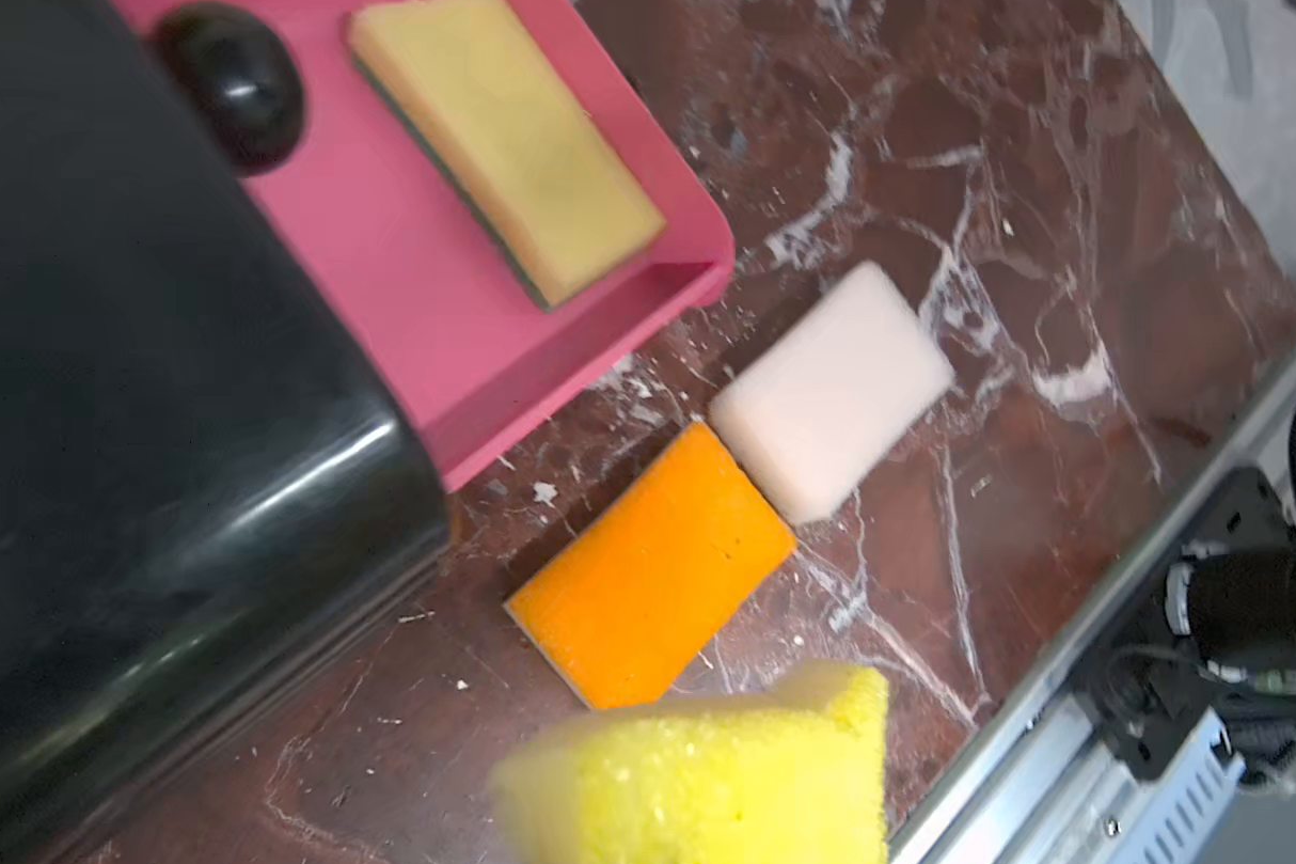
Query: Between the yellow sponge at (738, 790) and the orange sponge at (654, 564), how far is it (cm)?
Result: Best guess: 20.2 centimetres.
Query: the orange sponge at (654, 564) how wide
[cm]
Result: Somewhere near 6.7 centimetres.
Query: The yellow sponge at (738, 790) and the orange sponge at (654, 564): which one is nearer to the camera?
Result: The yellow sponge, by the look of it.
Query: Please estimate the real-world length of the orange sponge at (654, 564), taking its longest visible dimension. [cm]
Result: Probably 11.5 centimetres.
